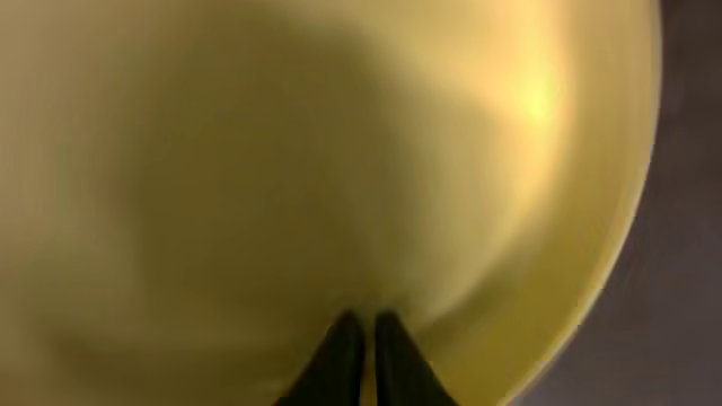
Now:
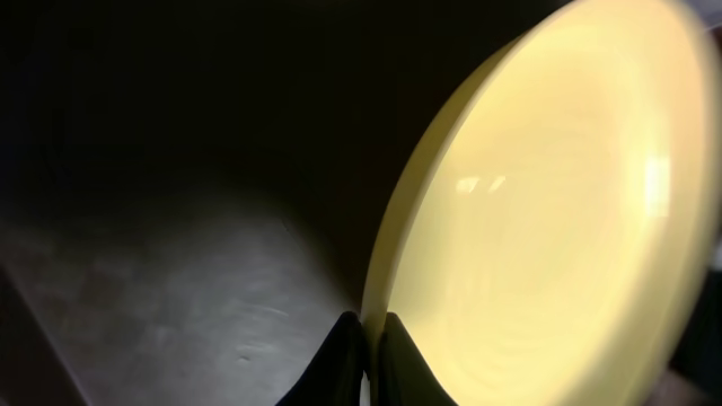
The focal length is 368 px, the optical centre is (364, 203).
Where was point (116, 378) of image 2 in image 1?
out of view
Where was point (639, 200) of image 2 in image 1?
out of view
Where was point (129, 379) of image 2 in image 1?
out of view
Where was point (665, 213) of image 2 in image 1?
out of view
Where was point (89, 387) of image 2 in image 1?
out of view
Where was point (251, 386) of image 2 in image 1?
out of view
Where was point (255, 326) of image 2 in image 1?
out of view
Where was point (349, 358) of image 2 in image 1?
on the gripper
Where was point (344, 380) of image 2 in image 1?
on the gripper
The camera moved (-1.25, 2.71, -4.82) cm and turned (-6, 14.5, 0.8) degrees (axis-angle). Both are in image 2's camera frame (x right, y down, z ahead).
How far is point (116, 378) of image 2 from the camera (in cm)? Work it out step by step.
Same point in image 1: out of view, so can't triangulate
Estimated depth ≈ 13.1 cm
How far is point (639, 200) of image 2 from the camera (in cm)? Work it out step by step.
Same point in image 1: out of view, so can't triangulate
Estimated depth ≈ 17.8 cm
